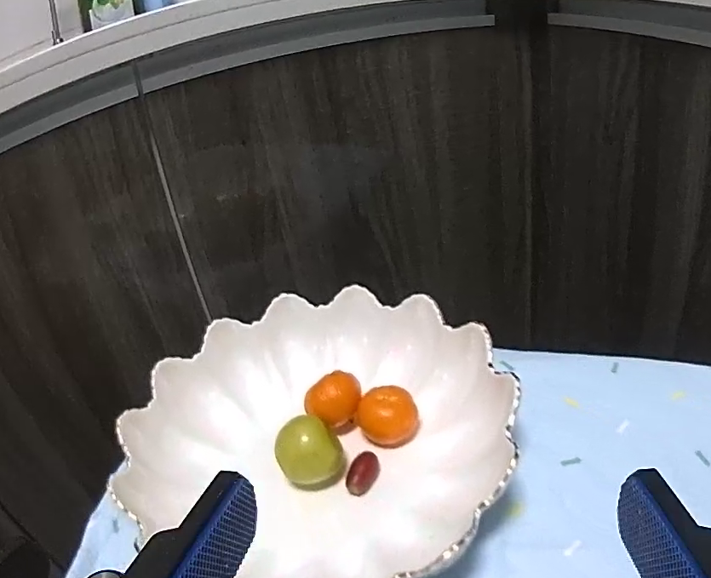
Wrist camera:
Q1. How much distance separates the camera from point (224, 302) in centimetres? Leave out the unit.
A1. 58.1

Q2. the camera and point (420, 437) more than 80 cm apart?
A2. No.

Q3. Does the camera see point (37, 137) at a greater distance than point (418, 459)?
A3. Yes.

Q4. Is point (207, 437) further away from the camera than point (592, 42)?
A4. No.

